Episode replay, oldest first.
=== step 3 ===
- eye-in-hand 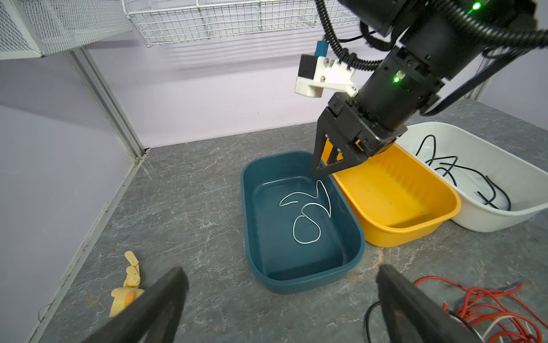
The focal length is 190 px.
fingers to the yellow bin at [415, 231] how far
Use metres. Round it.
0.28 metres.
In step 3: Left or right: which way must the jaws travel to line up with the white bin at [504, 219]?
Right.
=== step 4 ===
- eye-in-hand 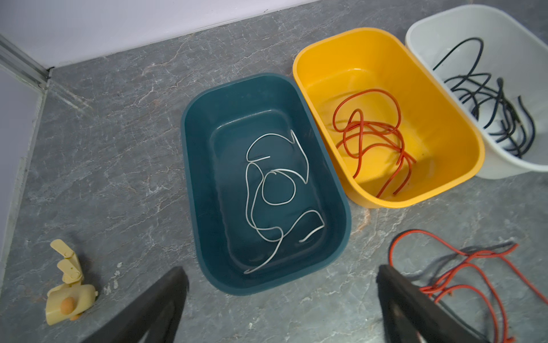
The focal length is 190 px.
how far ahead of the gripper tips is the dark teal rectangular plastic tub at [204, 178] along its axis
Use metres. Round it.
0.17 metres.
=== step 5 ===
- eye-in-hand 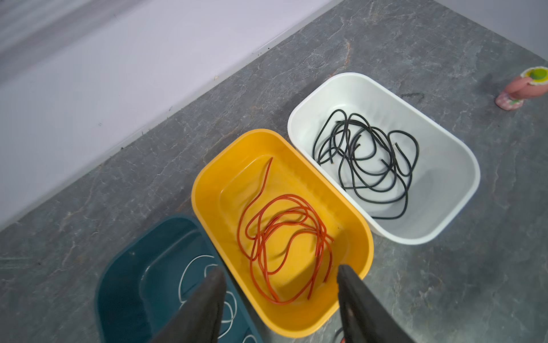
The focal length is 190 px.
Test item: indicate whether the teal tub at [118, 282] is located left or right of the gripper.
Left.
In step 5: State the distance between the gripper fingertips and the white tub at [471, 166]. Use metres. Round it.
0.30 metres.
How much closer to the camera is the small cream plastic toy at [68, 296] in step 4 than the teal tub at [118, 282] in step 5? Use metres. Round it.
0.06 metres.
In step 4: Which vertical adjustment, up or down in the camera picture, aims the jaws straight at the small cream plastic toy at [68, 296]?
Down.
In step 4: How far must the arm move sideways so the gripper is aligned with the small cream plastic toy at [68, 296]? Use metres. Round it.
0.24 metres left.
